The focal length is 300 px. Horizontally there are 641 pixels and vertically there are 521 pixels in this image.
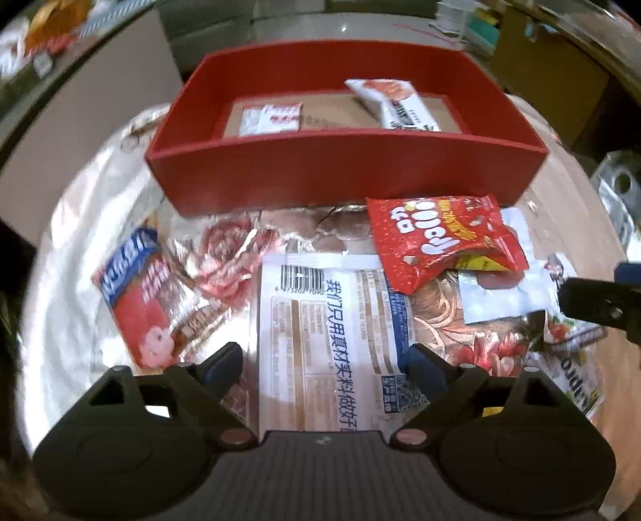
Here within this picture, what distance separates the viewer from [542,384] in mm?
69

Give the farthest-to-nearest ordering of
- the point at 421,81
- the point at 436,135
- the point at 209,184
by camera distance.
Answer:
the point at 421,81
the point at 209,184
the point at 436,135

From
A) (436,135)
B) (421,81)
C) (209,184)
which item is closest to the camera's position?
(436,135)

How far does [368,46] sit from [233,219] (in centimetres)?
23.0

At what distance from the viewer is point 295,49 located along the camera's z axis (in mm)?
241

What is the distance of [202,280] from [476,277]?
0.19 metres

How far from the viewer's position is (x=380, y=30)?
101.9 centimetres

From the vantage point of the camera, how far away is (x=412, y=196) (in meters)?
0.21

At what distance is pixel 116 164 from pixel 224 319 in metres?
0.23

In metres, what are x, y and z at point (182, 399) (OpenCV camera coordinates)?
(-0.040, 0.034, 0.072)

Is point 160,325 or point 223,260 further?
point 223,260

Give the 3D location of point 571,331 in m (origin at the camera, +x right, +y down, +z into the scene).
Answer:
(0.175, 0.038, 0.153)

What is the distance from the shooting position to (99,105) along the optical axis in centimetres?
28.4

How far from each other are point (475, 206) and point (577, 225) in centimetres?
14.5

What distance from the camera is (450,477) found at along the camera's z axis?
44 mm

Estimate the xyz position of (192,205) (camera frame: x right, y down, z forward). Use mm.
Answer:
(-96, -54, 201)

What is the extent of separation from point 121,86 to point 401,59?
0.43 metres

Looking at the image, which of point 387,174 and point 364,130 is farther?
point 387,174

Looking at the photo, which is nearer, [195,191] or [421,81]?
[195,191]

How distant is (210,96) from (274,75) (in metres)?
0.07

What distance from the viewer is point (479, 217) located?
0.591ft

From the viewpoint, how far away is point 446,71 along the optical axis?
0.26 m

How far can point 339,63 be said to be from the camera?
0.26m
